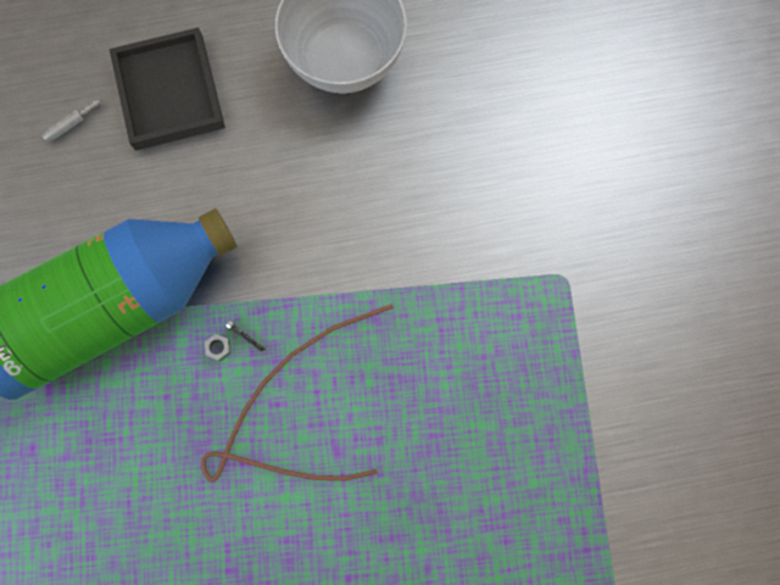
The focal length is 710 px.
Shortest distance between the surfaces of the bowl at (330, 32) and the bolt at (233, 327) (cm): 17.6
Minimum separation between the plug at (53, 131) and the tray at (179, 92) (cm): 1.6
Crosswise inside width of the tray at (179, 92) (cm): 6.0
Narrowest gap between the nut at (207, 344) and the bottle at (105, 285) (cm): 2.7
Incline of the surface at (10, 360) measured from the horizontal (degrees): 37
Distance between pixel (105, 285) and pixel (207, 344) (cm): 8.3
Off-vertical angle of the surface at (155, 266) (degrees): 52
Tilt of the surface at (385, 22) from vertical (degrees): 28
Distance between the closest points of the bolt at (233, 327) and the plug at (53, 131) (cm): 19.3
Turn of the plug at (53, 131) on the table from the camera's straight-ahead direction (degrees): 49
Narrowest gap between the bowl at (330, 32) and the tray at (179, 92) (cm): 6.0
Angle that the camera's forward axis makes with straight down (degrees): 12
